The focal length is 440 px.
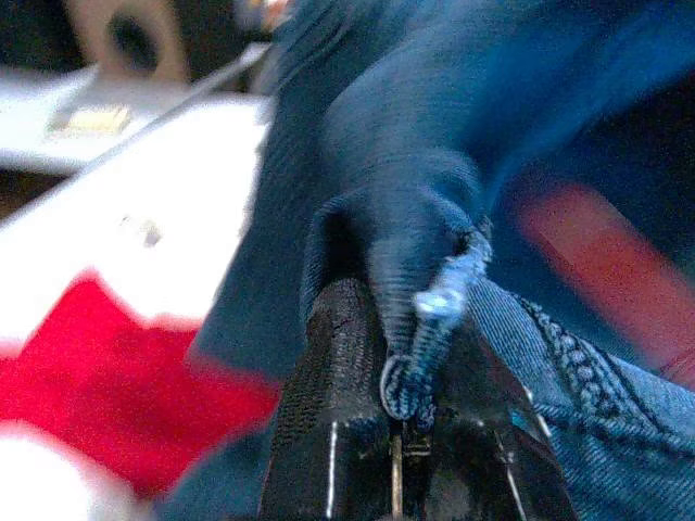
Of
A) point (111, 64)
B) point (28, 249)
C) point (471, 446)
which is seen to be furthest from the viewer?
point (111, 64)

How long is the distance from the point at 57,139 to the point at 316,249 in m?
0.812

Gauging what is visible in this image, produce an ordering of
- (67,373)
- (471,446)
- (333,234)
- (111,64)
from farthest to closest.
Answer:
1. (111,64)
2. (67,373)
3. (333,234)
4. (471,446)

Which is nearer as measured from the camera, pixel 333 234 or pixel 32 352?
pixel 333 234

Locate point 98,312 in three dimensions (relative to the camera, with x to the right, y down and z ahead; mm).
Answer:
(-229, 44, 393)

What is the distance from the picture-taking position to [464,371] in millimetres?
60

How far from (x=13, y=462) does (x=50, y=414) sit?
0.043 meters

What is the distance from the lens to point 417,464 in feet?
0.214

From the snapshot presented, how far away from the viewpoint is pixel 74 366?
1.063 ft

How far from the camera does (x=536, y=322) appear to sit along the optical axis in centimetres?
10.2

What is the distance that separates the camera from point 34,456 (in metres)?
0.263

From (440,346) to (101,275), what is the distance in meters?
0.472

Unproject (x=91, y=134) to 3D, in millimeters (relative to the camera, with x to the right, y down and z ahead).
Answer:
(-433, -216, 722)

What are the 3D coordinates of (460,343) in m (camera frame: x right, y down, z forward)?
(0.016, 0.012, 0.064)

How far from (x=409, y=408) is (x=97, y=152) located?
77.2cm

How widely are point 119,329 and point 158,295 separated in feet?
0.194

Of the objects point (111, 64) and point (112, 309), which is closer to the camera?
point (112, 309)

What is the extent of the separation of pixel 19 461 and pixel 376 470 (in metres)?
0.293

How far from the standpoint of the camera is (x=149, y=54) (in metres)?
0.825

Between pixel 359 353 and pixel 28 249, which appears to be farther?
pixel 28 249

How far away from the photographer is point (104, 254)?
0.478m

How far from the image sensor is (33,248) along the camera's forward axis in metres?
0.488

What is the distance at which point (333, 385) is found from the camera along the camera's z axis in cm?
5.8
